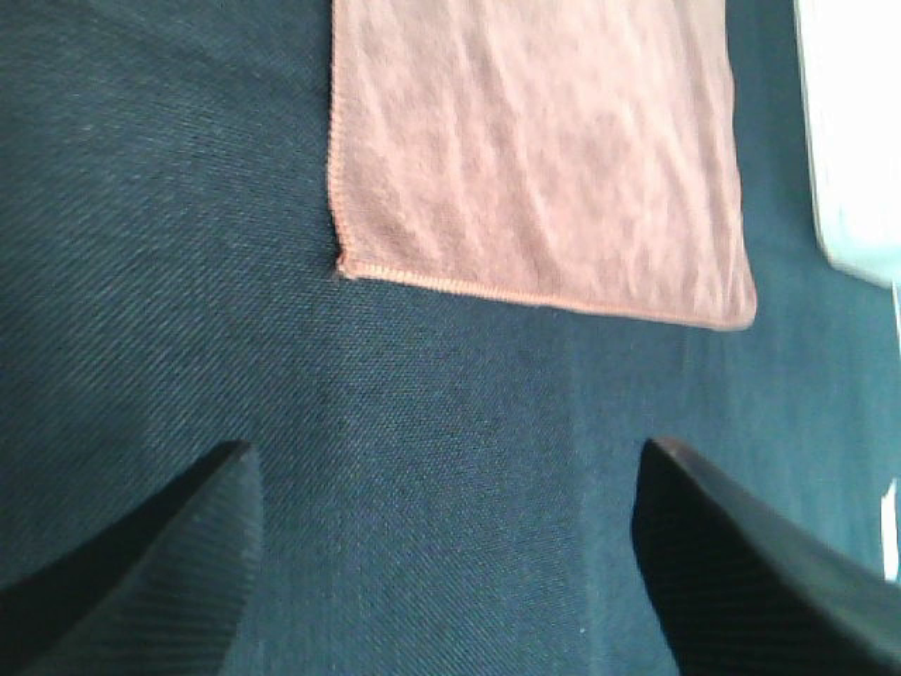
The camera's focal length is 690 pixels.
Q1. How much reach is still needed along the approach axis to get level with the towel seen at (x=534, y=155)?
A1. 21.8cm

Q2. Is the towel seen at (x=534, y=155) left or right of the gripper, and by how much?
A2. right 4.2cm

